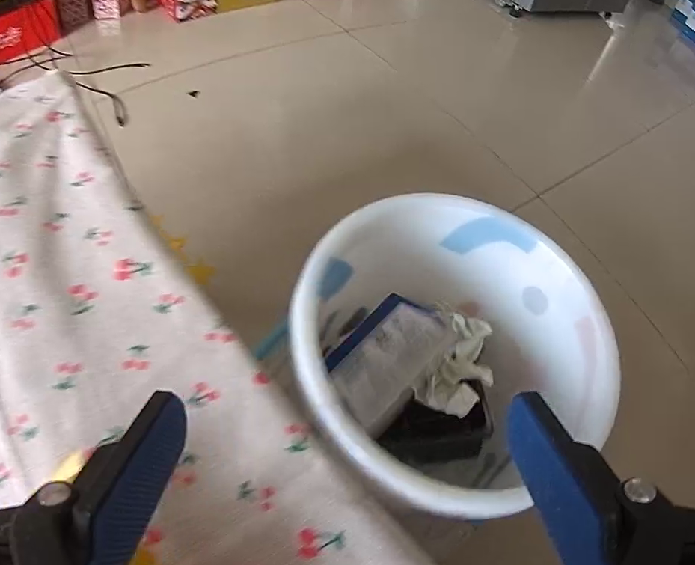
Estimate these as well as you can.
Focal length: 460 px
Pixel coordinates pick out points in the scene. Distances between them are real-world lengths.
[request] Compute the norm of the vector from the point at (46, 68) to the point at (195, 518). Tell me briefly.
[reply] ~102.2 cm
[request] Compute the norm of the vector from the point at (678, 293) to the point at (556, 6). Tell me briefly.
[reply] ~109.8 cm
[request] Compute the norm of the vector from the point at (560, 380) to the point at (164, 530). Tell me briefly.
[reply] ~24.6 cm
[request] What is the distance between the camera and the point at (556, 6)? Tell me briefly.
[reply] Around 124.1 cm.
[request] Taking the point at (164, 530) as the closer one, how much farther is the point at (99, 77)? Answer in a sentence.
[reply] That's about 62.1 cm.
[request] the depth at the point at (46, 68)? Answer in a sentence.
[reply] It's 76.7 cm away.
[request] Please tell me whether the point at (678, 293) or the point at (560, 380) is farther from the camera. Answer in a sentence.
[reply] The point at (678, 293), it's more distant.
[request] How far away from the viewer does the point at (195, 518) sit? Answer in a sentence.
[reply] It's about 15.4 cm away.
